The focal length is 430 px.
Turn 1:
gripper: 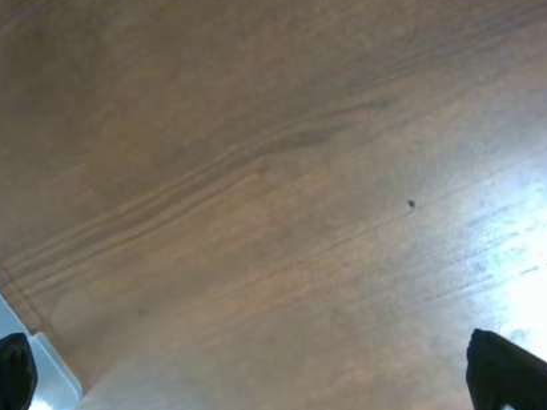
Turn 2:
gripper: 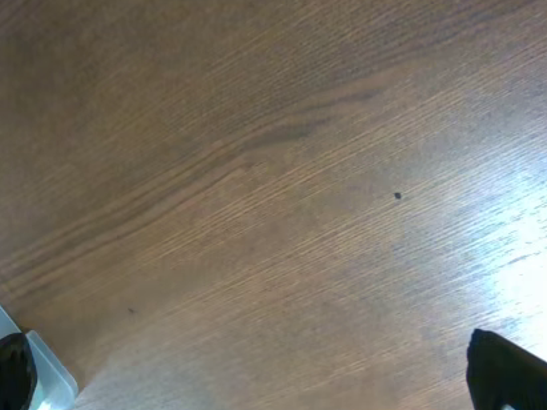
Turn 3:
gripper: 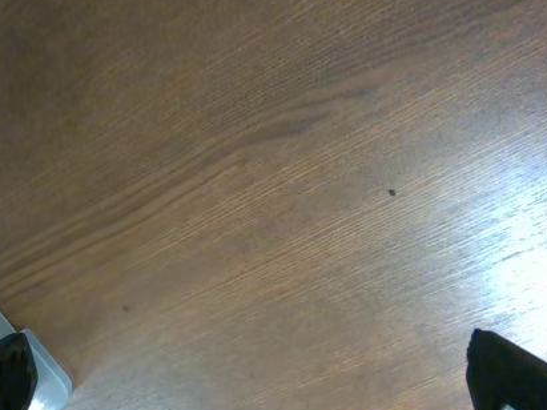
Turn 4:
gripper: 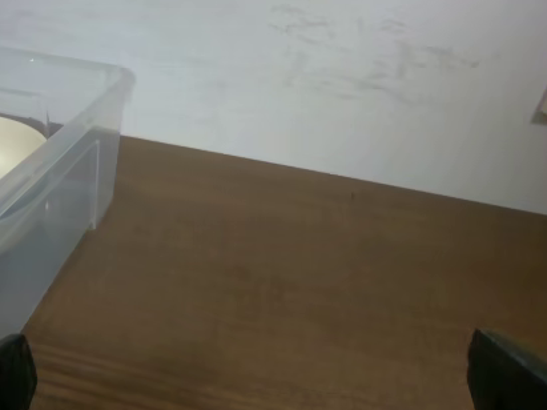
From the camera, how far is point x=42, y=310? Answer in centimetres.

31.1 cm

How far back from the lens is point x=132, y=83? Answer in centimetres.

40.7 cm

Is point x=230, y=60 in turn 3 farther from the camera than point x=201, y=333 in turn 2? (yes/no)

no

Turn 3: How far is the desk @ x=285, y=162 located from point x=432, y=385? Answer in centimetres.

21.1 cm

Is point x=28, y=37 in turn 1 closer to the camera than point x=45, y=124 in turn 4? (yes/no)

yes

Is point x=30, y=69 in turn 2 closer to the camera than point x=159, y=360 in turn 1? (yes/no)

yes

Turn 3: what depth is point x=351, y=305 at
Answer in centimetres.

33.2 cm

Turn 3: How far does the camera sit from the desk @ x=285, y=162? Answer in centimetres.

30.6 cm

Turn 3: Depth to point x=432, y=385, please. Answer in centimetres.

34.7 cm

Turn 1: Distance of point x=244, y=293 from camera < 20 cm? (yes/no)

no

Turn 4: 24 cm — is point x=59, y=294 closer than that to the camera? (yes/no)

no

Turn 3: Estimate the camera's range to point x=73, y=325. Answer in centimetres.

34.6 cm

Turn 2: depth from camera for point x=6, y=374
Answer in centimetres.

8.4 cm

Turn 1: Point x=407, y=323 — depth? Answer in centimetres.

33.3 cm

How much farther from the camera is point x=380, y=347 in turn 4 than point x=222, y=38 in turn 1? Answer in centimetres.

6.3 cm

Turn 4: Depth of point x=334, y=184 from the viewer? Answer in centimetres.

61.3 cm

